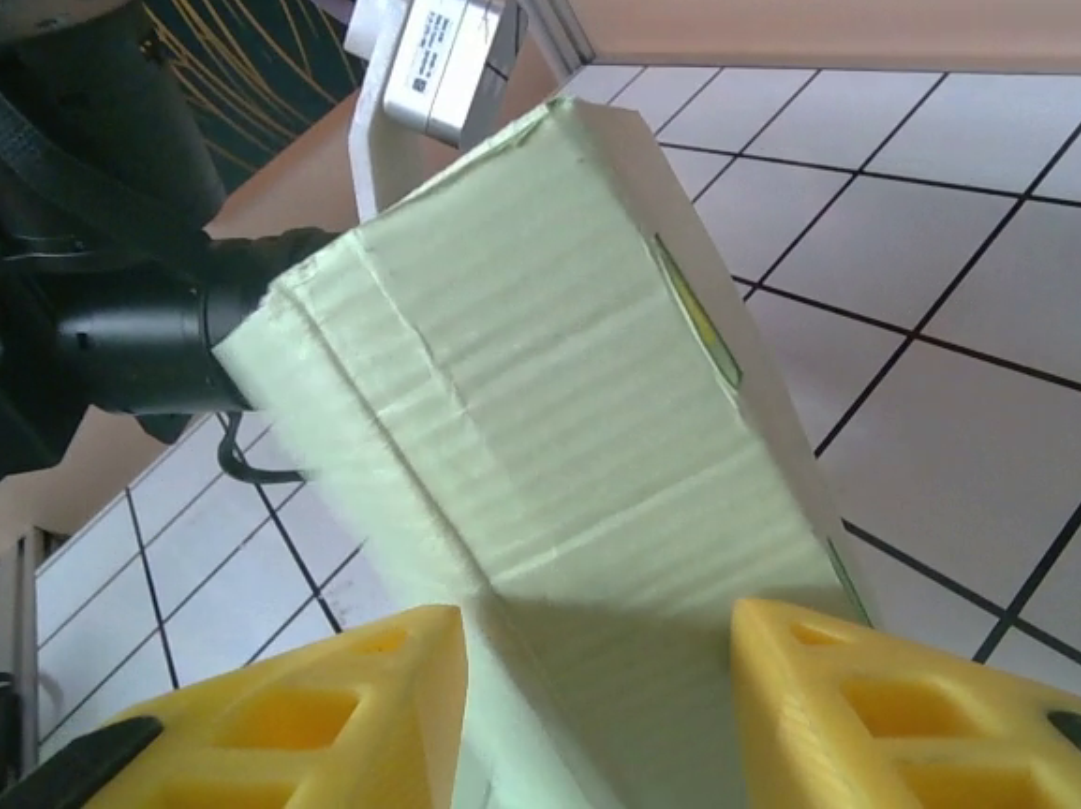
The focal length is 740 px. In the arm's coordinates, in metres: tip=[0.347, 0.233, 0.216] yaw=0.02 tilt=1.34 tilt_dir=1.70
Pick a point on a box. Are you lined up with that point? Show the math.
Box: at (546, 381)
Where the gripper would land if lowered straight down: (596, 640)
Offset right in the picture ≈ 0.007 m (as if seen from straight overhead; perspective puts the point's pixel left of the landing spot)
Offset up in the picture ≈ 0.017 m
Picture right, in the arm's axes = (cos(yaw), sin(yaw)) = (cos(0.02), sin(0.02)) = (1.000, 0.020)
Picture up, in the arm's axes = (-sin(yaw), cos(yaw)) = (-0.020, 1.000)
Move = offset right × picture right + offset up × picture up = 0.007 × (1.000, 0.020) + 0.017 × (-0.020, 1.000) = (0.007, 0.017) m
Target = tip + move = (0.347, 0.233) + (0.007, 0.017) = (0.354, 0.250) m
Distance to move = √(0.007² + 0.017²) = 0.018 m
Lined up (within 0.02 m)? 0.018 < 0.02, so yes
